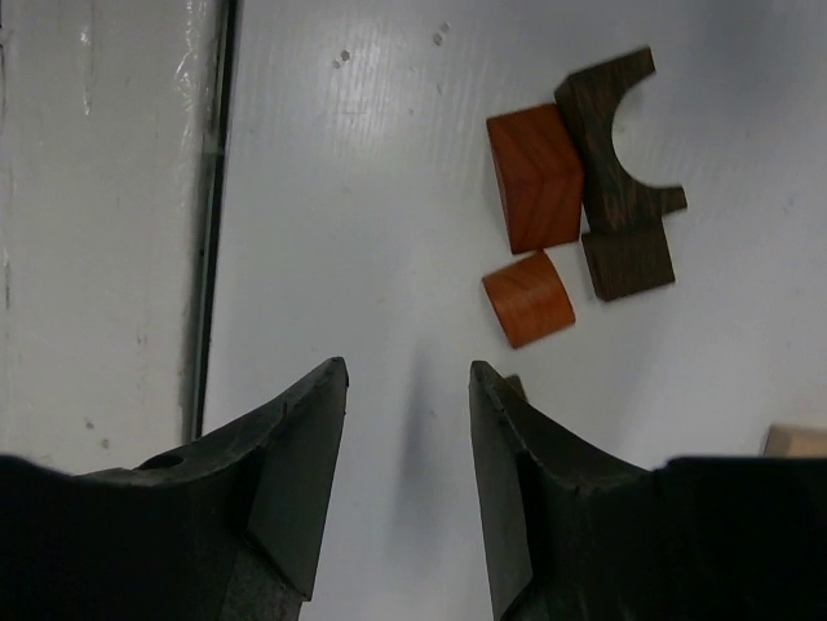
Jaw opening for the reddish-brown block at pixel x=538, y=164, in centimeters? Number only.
3.0
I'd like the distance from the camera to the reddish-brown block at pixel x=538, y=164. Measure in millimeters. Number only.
191
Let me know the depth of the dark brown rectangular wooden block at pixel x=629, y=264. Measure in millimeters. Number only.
206
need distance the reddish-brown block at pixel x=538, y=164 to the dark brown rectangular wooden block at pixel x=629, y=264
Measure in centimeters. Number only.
5.6
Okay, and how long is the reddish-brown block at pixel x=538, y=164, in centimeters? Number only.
5.6
